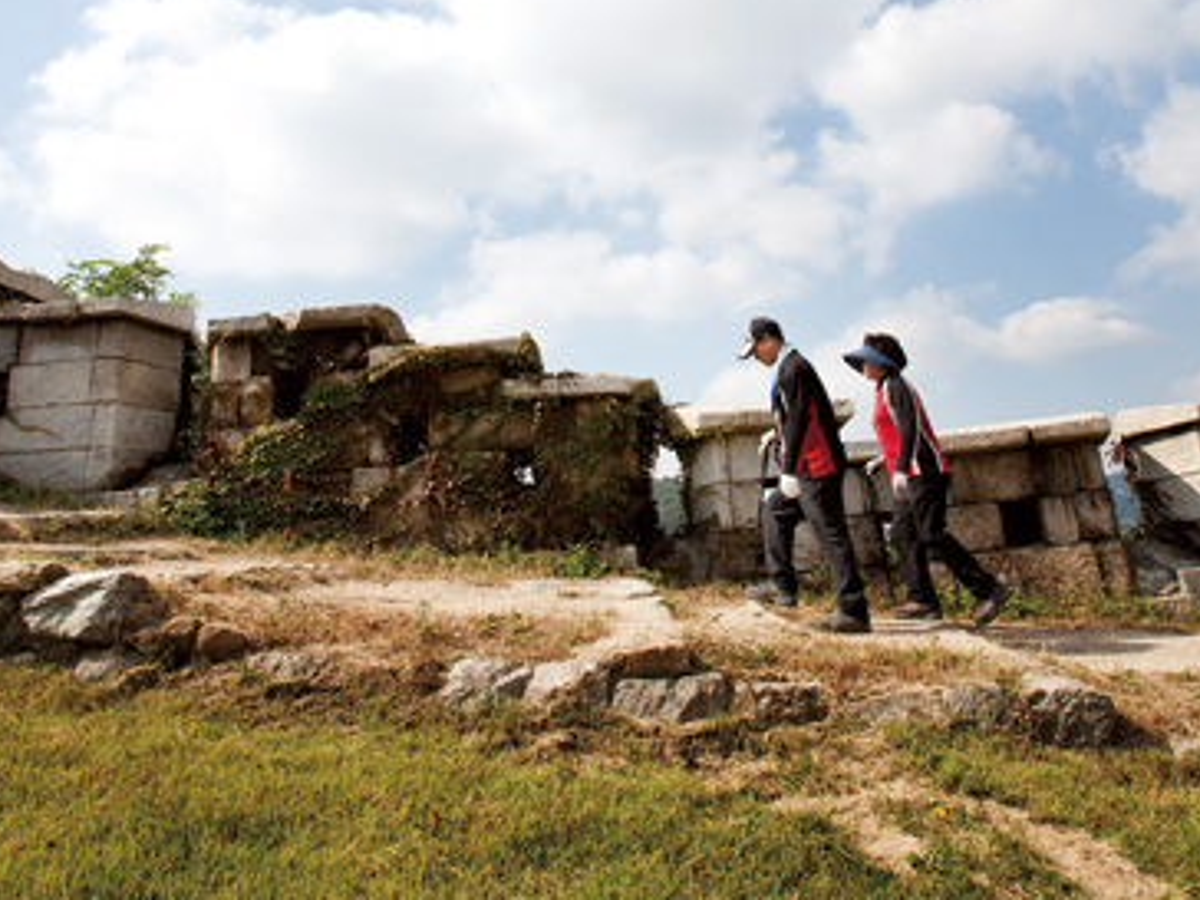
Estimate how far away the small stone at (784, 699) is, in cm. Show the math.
Edges: (749, 701), (830, 702)
Real span ≈ 33.3 cm
Span in pixels = sqrt((830 - 749)^2 + (702 - 701)^2) = 81 px
Focal length ≈ 850 px
Distance from the camera = focal length * real span / span in pixels = 850 * 33.3 / 81 = 349.4 cm
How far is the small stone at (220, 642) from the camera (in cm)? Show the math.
Edges: (192, 643), (256, 643)
Real span ≈ 27.9 cm
Span in pixels = 256 - 192 = 64 px
Distance from the camera = focal length * real span / span in pixels = 850 * 27.9 / 64 = 370.5 cm
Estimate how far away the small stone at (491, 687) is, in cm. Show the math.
Edges: (445, 678), (528, 685)
Real span ≈ 34.6 cm
Span in pixels = sqrt((528 - 445)^2 + (685 - 678)^2) = 83 px
Distance from the camera = focal length * real span / span in pixels = 850 * 34.6 / 83 = 354.3 cm
